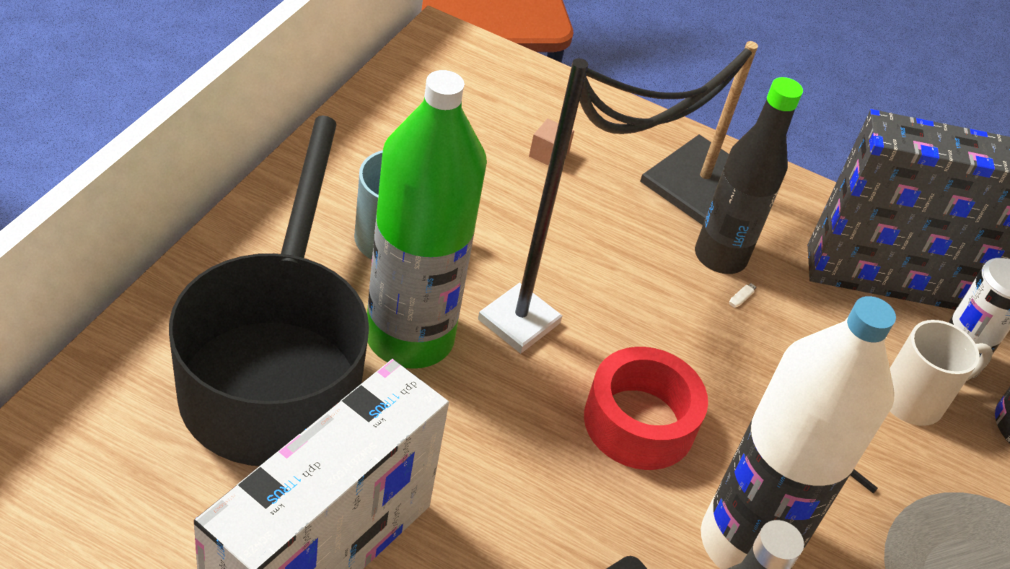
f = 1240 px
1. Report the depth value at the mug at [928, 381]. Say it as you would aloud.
One hundred eighteen centimetres.
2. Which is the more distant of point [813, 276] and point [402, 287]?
Point [813, 276].
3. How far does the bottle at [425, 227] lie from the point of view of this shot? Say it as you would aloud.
One hundred four centimetres.
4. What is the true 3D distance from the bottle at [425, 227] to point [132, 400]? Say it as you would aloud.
Thirty-one centimetres.
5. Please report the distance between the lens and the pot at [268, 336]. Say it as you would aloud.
One hundred eighteen centimetres.
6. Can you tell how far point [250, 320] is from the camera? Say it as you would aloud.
One hundred eighteen centimetres.
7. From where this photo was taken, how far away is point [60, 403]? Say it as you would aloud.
One hundred ten centimetres.
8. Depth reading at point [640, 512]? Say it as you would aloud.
One hundred eleven centimetres.
